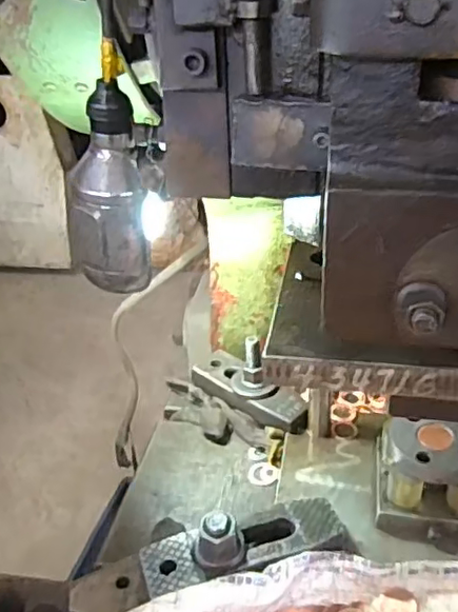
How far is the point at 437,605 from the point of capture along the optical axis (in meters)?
0.521

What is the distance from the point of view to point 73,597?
541 mm

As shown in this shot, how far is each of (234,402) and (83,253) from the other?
0.821ft

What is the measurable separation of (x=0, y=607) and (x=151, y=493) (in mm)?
182

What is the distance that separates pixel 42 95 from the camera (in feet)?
2.309

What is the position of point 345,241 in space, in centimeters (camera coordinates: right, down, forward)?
(7.5, -4.1, 39.2)

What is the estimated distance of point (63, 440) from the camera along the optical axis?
211.7 cm

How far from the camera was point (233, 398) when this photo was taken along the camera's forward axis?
0.725 meters

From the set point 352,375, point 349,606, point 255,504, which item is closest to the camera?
point 352,375

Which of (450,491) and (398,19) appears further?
(450,491)

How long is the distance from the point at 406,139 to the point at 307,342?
0.542 ft

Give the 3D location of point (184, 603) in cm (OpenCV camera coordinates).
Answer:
(-3.2, 21.8, 47.8)

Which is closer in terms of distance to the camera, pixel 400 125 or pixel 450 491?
pixel 400 125

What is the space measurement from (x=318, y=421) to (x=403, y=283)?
12.07 inches

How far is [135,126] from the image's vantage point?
53.9 centimetres

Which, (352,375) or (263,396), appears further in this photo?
(263,396)

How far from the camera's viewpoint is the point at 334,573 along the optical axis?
54.4 cm

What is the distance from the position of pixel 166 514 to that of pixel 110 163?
1.142ft

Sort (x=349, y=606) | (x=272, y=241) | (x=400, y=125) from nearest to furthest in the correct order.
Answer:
(x=400, y=125), (x=349, y=606), (x=272, y=241)

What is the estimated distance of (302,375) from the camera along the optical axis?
449mm

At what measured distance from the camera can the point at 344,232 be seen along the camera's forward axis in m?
0.389

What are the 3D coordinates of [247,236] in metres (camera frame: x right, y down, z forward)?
(0.023, -0.084, 0.753)

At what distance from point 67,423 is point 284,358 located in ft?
6.154
